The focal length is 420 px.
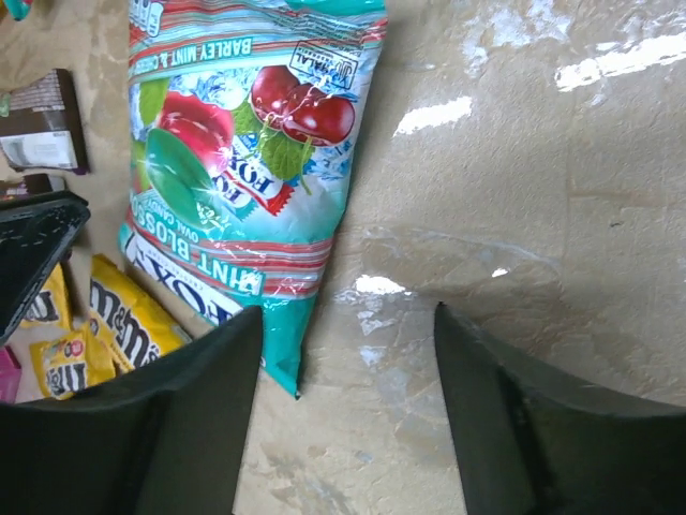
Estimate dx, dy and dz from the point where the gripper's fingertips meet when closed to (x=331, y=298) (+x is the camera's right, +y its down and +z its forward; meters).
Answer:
(-0.007, -0.003, 0.032)

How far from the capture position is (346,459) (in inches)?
7.96

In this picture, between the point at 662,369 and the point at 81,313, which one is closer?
the point at 662,369

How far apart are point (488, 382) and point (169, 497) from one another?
67 mm

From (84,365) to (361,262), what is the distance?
0.856 feet

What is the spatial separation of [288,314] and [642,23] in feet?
0.476

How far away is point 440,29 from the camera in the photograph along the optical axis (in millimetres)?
128

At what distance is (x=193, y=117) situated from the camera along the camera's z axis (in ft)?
0.499

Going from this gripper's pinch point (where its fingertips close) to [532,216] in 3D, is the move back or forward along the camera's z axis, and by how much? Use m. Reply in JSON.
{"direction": "back", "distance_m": 0.023}

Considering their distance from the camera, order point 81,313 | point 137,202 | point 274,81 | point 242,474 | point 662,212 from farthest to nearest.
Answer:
point 81,313, point 242,474, point 137,202, point 274,81, point 662,212

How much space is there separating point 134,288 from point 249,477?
13.7 centimetres

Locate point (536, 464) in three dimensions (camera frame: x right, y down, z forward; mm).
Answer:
(30, 33, 69)

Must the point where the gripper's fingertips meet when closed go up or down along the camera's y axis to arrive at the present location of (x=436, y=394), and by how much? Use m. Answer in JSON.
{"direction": "down", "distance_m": 0.032}

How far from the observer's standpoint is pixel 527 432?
7.2cm

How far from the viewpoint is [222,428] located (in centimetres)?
10.2

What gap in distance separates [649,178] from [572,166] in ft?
0.060

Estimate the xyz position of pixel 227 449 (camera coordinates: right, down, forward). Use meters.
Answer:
(-0.031, 0.047, 0.107)

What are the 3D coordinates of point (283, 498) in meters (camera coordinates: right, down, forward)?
(-0.039, 0.136, 0.242)

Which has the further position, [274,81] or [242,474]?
[242,474]

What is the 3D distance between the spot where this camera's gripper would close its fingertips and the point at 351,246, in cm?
3.1

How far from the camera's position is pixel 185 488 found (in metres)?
0.081

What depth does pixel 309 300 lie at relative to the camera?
0.175 metres

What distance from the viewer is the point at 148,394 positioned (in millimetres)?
72

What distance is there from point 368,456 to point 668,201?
15.4 cm

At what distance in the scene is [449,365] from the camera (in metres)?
0.129

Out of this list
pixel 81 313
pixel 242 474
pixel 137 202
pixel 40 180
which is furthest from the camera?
pixel 81 313

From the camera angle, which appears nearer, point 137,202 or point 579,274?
point 579,274
